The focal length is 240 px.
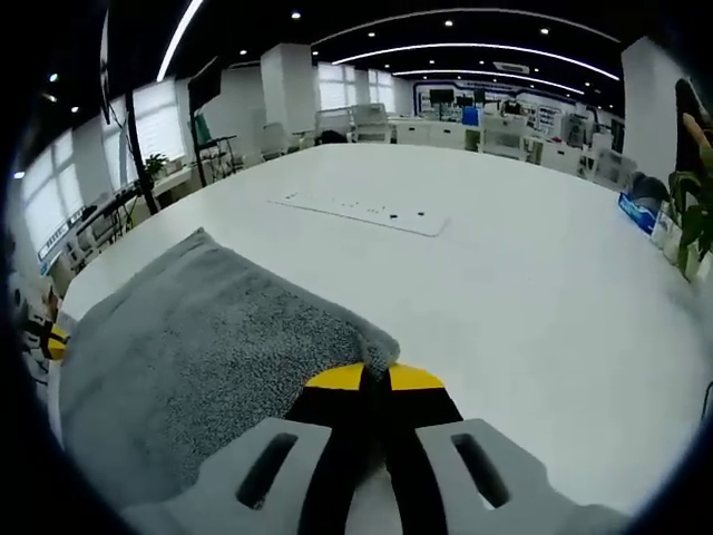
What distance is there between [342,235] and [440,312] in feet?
0.45

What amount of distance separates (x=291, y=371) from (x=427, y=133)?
8.614 ft

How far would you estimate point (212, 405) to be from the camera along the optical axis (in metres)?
0.09

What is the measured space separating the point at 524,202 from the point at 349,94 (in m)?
6.27

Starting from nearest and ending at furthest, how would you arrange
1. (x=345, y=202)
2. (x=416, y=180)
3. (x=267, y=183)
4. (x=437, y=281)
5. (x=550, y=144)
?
(x=437, y=281) < (x=345, y=202) < (x=416, y=180) < (x=267, y=183) < (x=550, y=144)

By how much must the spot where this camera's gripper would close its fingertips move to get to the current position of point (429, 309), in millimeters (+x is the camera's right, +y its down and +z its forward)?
(31, -21, 30)

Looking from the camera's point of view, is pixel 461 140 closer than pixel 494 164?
No

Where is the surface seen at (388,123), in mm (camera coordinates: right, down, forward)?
(224, -1568, 2392)

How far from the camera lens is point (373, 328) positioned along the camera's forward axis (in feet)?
0.43

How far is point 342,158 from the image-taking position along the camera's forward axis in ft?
2.05

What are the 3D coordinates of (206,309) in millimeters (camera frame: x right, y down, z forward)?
(-127, 39, 151)

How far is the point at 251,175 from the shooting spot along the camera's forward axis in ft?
2.00

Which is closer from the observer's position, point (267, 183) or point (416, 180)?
point (416, 180)

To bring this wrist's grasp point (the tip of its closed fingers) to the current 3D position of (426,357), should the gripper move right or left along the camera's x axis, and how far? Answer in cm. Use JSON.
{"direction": "right", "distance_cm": 2.2}

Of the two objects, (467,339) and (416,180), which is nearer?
(467,339)

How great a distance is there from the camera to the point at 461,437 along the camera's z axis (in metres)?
0.05

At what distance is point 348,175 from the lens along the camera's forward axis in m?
0.46

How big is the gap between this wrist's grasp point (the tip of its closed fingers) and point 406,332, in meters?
0.02

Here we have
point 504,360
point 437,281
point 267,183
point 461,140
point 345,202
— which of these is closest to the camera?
point 504,360

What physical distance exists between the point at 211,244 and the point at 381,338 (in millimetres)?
238

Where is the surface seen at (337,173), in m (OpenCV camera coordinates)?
(-0.068, -0.186, 0.483)

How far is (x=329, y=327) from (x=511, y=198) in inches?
13.51

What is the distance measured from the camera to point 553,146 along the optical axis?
1.51 meters

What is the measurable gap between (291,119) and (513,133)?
3.50 metres

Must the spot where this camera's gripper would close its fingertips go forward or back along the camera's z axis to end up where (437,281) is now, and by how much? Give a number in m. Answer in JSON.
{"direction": "forward", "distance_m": 0.053}

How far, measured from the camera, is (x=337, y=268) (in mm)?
205

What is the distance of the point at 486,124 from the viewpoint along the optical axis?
1.96 metres
